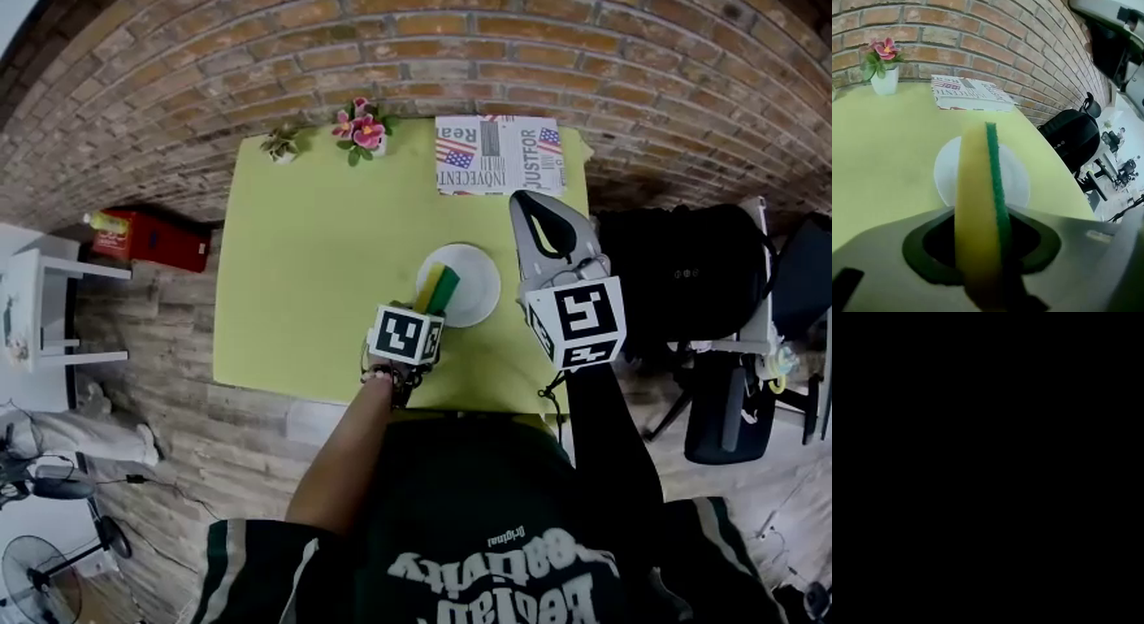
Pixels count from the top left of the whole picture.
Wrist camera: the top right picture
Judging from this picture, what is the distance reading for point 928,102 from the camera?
0.23 meters

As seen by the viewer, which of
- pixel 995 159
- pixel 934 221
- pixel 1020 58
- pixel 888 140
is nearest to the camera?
pixel 934 221

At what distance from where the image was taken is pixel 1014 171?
18.8 centimetres

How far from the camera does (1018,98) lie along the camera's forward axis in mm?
546

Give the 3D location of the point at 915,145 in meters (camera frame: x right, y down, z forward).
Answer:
(-0.116, -0.017, 0.151)

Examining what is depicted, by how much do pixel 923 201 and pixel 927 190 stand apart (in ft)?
0.05

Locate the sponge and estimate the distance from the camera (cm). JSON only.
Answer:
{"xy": [982, 201], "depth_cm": 7.7}

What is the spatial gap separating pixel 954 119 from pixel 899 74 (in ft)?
0.90

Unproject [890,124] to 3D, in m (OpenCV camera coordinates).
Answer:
(-0.182, -0.060, 0.152)

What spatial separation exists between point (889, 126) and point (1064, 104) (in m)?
1.13

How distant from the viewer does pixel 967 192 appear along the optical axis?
7.9 centimetres

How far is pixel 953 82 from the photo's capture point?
274mm

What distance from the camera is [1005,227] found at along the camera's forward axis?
71 millimetres

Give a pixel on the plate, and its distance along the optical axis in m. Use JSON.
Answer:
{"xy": [1017, 181], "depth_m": 0.179}

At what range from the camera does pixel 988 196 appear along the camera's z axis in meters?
0.08

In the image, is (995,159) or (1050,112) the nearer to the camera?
(995,159)

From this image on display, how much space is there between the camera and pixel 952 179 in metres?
0.14

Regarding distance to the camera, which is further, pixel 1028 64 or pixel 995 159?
pixel 1028 64

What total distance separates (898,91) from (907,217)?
32.3 centimetres
